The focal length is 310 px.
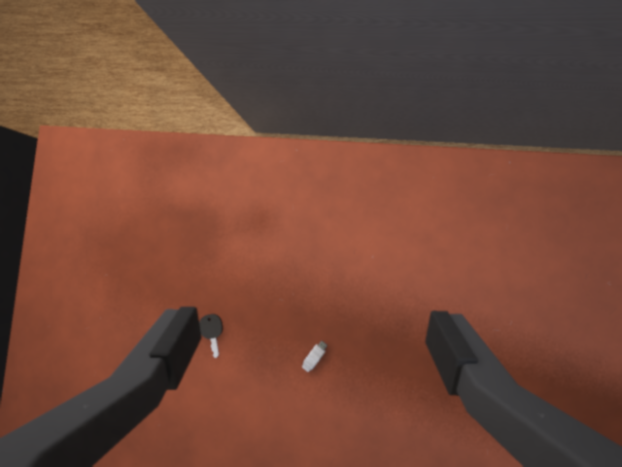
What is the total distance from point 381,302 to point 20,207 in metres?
0.58

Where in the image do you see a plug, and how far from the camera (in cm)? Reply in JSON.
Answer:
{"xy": [314, 356], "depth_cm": 32.9}

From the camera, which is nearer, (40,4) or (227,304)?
(227,304)

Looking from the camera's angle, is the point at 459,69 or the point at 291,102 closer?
the point at 459,69

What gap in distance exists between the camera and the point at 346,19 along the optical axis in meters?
0.55

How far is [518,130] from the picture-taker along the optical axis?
916 mm

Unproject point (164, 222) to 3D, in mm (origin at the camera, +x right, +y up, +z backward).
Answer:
(-173, 13, -372)

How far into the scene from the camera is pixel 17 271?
0.51 metres

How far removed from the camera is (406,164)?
33.1cm

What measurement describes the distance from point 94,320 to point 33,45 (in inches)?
64.84

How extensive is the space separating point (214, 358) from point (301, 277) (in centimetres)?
13.6

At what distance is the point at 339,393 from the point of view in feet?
1.08

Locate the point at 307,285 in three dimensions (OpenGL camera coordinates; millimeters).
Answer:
(-4, -56, -341)

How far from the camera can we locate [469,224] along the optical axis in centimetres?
31.7

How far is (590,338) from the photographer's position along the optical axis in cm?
29.5

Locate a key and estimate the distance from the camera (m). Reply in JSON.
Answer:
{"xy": [212, 330], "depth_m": 0.352}

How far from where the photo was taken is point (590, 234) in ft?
0.98

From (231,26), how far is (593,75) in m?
0.71

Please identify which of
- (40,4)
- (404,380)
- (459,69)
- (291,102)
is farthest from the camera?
(40,4)
